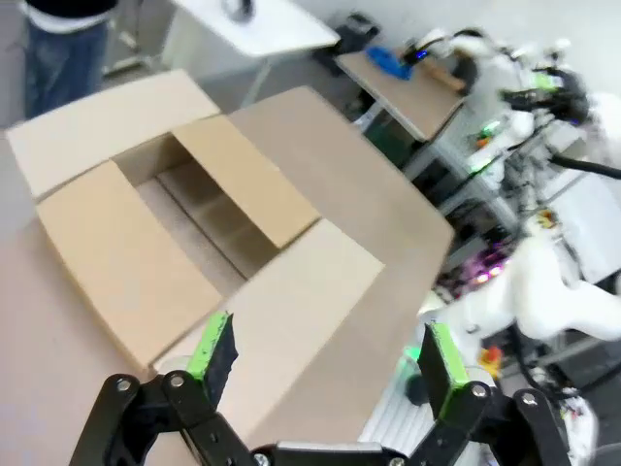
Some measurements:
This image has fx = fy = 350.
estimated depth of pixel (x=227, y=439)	0.07m
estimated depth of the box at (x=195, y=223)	0.56m
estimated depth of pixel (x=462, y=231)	2.02m
